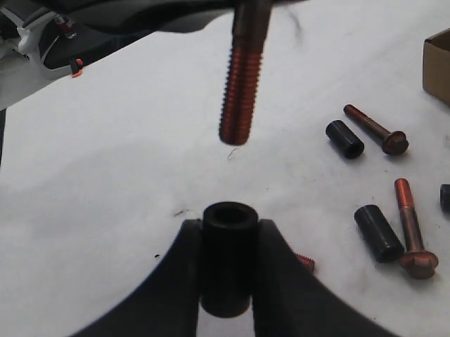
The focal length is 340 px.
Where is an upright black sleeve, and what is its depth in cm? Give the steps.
Pixel: (229, 254)
Edges: (226, 317), (231, 201)
Apparent span = sqrt((231 - 226)**2 + (317 - 201)**2) = 116 px
Physical span ~ 3.5 cm
Distance = focal length * physical span / apparent span = 340 * 3.5 / 116 = 10.3 cm
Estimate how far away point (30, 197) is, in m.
0.38
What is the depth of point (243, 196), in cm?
29.2
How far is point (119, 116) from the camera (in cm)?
44.5
